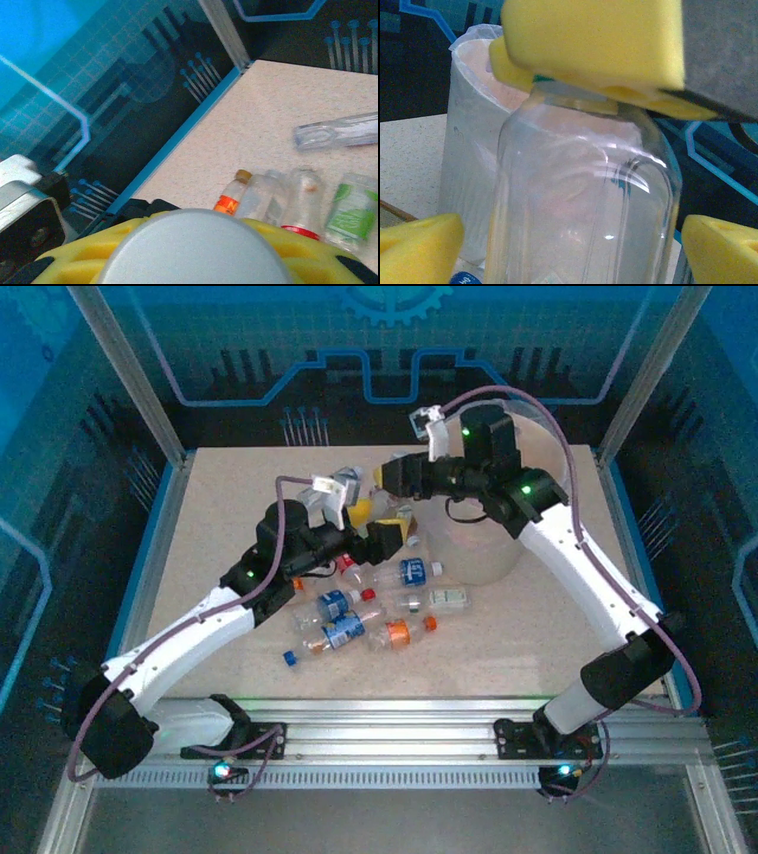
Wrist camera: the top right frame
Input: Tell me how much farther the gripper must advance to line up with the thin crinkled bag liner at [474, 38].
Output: 27.0 centimetres
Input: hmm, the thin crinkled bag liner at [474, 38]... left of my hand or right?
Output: left
